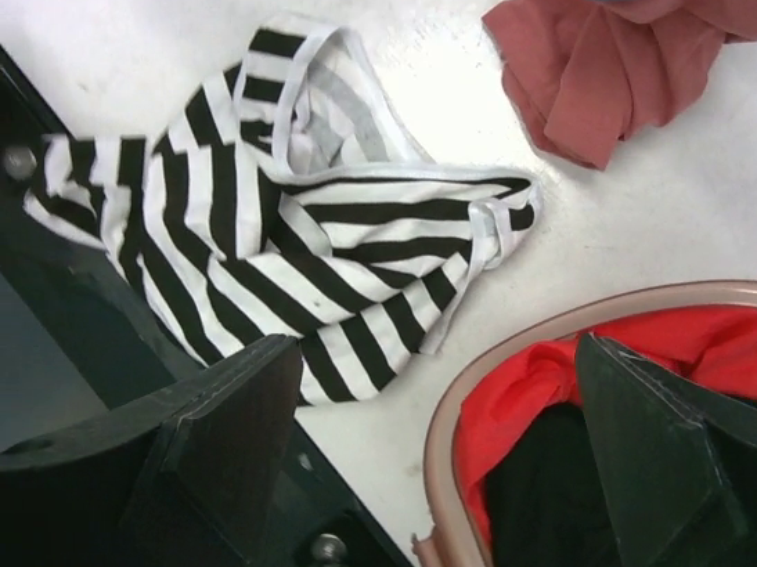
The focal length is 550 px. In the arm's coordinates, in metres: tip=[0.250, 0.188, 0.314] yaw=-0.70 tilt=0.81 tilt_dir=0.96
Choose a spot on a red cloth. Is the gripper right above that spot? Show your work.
Red cloth: pixel (736, 350)
Going straight down, the gripper lands at: (469, 269)
Gap right in the image: about 0.179 m
Gap up in the image: about -0.048 m
Image right, in the arm's axes = (cos(yaw), sin(yaw)) = (cos(-0.70), sin(-0.70)) = (0.765, -0.644)
Image up, in the arm's axes = (-sin(yaw), cos(yaw)) = (0.644, 0.765)
Move = gap right * image right + gap up * image up = 0.179 * (0.765, -0.644) + (-0.048) * (0.644, 0.765) = (0.106, -0.152) m
Goal = tip + move = (0.250, 0.188) + (0.106, -0.152) = (0.356, 0.036) m
Distance to move = sqrt(0.106^2 + (-0.152)^2) = 0.185 m
Lined up (within 0.02 m)? 0.185 >= 0.02, so no
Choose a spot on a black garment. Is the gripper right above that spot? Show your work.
Black garment: pixel (555, 549)
Going straight down, the gripper lands at: (469, 269)
Gap right in the image: about 0.063 m
Gap up in the image: about -0.189 m
Image right, in the arm's axes = (cos(yaw), sin(yaw)) = (cos(-0.70), sin(-0.70)) = (0.765, -0.644)
Image up, in the arm's axes = (-sin(yaw), cos(yaw)) = (0.644, 0.765)
Move = gap right * image right + gap up * image up = 0.063 * (0.765, -0.644) + (-0.189) * (0.644, 0.765) = (-0.074, -0.185) m
Goal = tip + move = (0.250, 0.188) + (-0.074, -0.185) = (0.176, 0.003) m
Distance to move = sqrt((-0.074)^2 + (-0.185)^2) = 0.199 m
Lined up (within 0.02 m)? 0.199 >= 0.02, so no
